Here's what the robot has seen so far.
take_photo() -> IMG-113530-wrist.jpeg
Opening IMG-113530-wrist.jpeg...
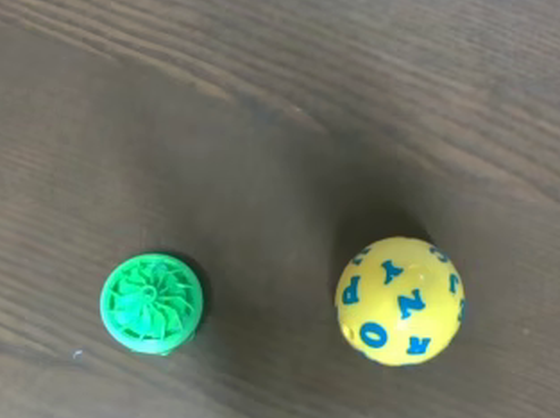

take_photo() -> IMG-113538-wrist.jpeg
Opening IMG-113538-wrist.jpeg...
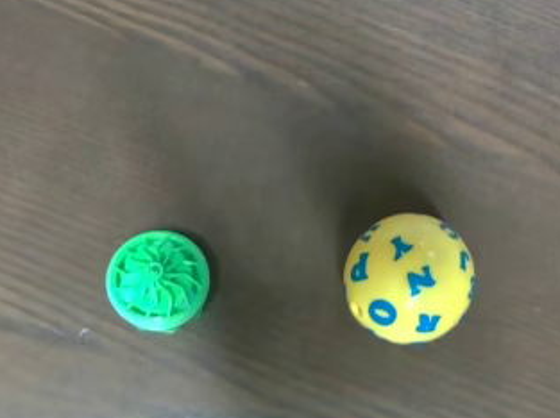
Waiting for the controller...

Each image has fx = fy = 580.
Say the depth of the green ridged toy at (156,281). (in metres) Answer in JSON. {"result_m": 0.290}
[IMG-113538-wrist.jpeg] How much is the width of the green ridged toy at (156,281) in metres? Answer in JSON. {"result_m": 0.052}
